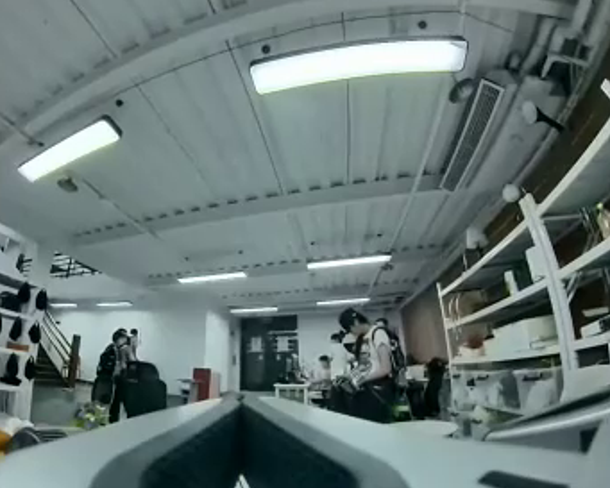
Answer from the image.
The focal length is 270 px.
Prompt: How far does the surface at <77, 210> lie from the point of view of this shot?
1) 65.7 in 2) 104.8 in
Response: 2

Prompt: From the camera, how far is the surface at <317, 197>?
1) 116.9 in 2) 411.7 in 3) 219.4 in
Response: 1

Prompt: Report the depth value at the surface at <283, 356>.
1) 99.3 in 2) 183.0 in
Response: 2

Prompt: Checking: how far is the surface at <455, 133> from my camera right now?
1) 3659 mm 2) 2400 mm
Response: 2

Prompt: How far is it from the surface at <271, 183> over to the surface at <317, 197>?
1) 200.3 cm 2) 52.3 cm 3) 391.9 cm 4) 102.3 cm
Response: 2

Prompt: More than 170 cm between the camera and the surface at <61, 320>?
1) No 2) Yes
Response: 2

